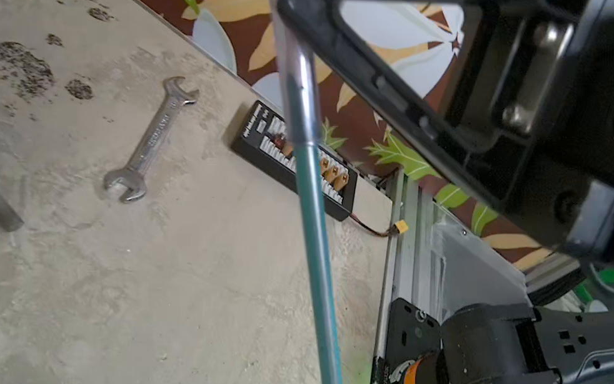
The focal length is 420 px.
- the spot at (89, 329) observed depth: 30.2 cm.
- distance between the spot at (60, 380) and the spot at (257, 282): 14.8 cm.
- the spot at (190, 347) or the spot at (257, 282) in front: The spot at (190, 347).
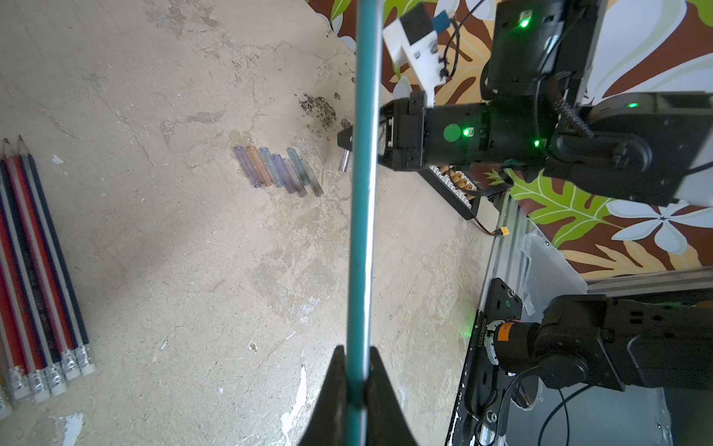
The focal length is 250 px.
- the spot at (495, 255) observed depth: 45.9 cm.
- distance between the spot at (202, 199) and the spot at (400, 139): 20.6 cm.
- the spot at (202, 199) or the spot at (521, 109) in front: The spot at (521, 109).
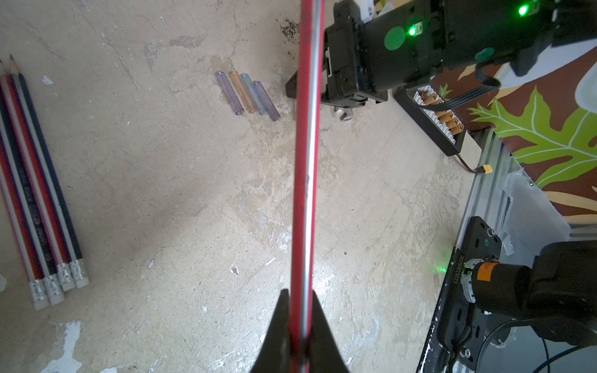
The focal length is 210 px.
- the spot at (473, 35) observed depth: 14.0 cm.
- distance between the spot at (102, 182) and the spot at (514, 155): 68.9 cm.
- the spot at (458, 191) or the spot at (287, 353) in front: The spot at (287, 353).
